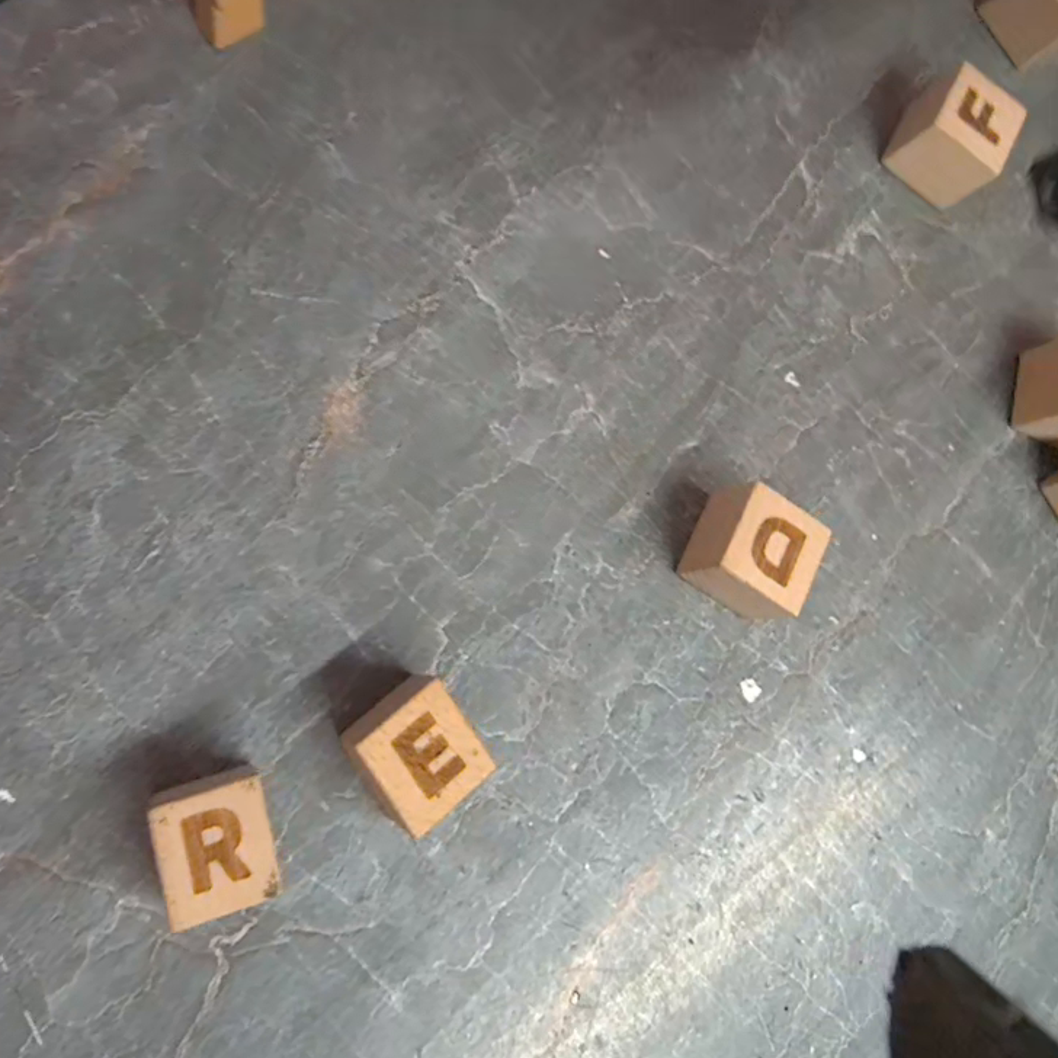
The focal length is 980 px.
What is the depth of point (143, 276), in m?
0.31
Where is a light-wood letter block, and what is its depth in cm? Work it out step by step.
Pixel: (754, 550)
Opposite edges: (729, 606), (784, 497)
Size in the image = √((784 - 729)² + (606 - 497)²) = 122 px
True size ≈ 3.6 cm
Depth = focal length × true size / size in the image = 980 × 3.6 / 122 = 28.9 cm
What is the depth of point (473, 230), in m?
0.33
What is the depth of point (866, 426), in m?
0.35
